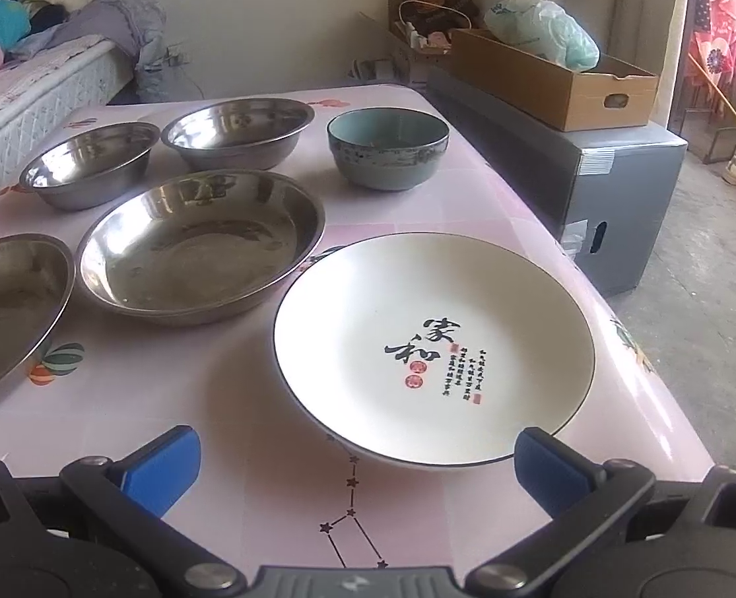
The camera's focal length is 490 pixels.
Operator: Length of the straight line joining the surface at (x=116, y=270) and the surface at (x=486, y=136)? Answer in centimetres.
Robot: 87.9 centimeters
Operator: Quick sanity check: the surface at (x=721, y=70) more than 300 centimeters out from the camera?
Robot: No
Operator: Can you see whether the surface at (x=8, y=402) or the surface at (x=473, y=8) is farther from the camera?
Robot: The surface at (x=473, y=8)
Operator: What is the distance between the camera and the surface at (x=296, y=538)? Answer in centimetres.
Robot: 21.1 centimeters
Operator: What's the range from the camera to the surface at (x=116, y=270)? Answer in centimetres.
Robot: 35.8 centimeters
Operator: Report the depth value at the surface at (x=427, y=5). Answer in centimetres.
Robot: 158.5 centimeters
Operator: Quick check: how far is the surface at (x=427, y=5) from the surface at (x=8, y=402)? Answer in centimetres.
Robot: 181.5 centimeters
